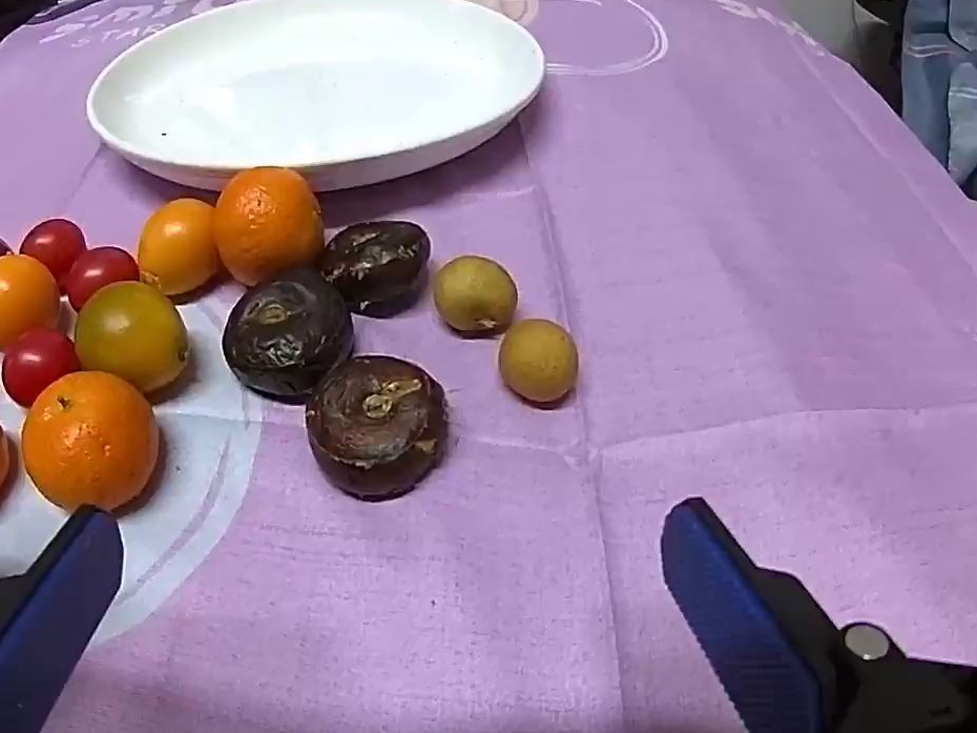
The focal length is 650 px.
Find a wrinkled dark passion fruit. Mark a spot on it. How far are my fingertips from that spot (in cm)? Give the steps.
Where the fingertips would meet: at (402, 502), depth ≈ 12.9 cm
Wrinkled dark passion fruit: at (378, 426), depth ≈ 17.9 cm
Forward = object depth − fingertip depth = 17.9 − 12.9 = 5.0 cm
Right of the fingertips ≈ -0.6 cm
Down from the fingertips ≈ -0.8 cm
Straight-line distance = √(forward² + right² + down²) = √(5.0² + (-0.6)² + (-0.8)²) = 5.1 cm
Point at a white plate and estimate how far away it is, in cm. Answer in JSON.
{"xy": [343, 84], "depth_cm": 36.9}
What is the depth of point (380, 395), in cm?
18.4
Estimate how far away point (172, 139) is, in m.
0.330
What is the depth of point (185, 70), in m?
0.385
